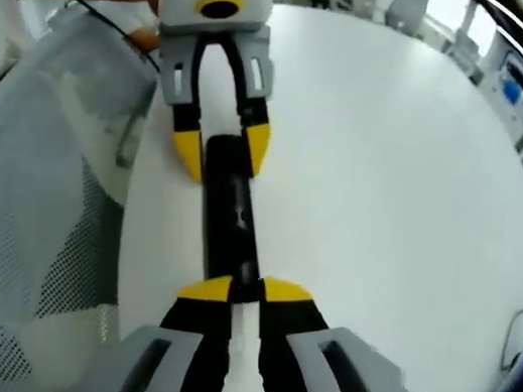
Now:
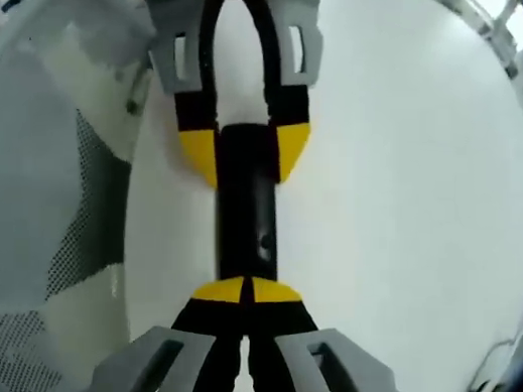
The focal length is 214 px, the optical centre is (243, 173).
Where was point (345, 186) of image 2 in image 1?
[309, 175]
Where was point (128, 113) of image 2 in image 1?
[117, 165]
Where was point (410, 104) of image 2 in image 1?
[362, 112]
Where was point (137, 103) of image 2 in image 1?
[125, 156]
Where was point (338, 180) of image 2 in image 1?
[303, 171]
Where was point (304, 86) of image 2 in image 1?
[263, 97]
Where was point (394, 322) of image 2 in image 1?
[390, 294]
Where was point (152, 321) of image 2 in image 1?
[144, 308]
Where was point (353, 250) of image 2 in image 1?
[326, 225]
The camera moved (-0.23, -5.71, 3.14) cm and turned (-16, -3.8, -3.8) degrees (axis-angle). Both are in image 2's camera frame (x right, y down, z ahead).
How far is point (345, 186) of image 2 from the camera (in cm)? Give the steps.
In image 1: (309, 175)
Lens distortion: too large to triangulate
Depth by eye ≈ 15.3 cm
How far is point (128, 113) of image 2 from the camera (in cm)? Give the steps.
In image 1: (117, 165)
Lens distortion: too large to triangulate
Depth by eye ≈ 104.7 cm
